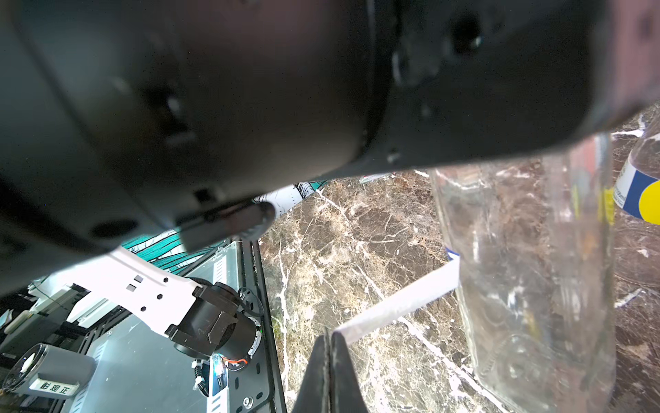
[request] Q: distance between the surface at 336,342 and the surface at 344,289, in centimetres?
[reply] 31.4 cm
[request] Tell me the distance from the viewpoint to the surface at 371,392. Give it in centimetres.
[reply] 28.3 cm
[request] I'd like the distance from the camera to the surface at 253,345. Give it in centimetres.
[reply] 37.6 cm
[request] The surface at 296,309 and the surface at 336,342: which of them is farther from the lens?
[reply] the surface at 296,309
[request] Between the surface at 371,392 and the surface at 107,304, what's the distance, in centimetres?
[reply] 79.2 cm
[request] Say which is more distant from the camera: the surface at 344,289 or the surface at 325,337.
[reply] the surface at 344,289
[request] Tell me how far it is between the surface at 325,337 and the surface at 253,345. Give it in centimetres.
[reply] 35.0 cm
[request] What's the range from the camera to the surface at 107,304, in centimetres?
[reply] 66.7 cm
